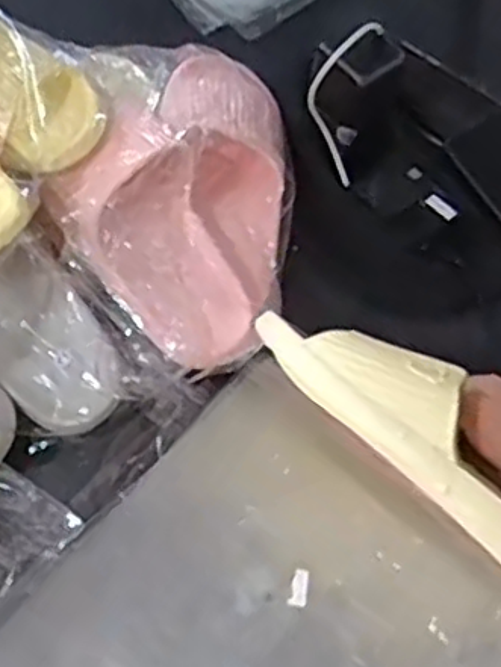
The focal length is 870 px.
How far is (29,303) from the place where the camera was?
64.3 cm

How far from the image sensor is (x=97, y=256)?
2.084 feet

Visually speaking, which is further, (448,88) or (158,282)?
(448,88)

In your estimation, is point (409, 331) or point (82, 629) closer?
point (82, 629)

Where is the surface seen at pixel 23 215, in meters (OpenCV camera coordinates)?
(-0.160, -0.083, 0.600)

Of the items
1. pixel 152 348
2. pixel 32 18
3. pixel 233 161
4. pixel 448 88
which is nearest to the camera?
pixel 152 348

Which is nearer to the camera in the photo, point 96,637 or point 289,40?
point 96,637

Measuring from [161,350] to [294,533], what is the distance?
16.4cm

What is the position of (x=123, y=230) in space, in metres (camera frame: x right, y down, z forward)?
(-0.096, -0.077, 0.644)

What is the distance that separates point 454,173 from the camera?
0.760 meters

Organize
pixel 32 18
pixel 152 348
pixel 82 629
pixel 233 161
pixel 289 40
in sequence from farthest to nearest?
1. pixel 32 18
2. pixel 289 40
3. pixel 233 161
4. pixel 152 348
5. pixel 82 629

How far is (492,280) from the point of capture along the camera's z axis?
29.18 inches

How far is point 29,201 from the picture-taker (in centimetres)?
61.2

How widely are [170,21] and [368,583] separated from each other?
600 millimetres

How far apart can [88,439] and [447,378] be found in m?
0.287

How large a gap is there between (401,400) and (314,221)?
294 mm

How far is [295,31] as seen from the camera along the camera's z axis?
90.2 centimetres

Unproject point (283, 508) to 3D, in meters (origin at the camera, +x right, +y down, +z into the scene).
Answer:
(0.023, 0.127, 0.629)

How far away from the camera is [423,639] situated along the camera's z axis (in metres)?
0.585

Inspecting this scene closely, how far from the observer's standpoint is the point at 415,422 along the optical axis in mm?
465

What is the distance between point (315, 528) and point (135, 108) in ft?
1.139

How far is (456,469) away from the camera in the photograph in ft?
1.505

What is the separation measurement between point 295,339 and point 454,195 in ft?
1.054
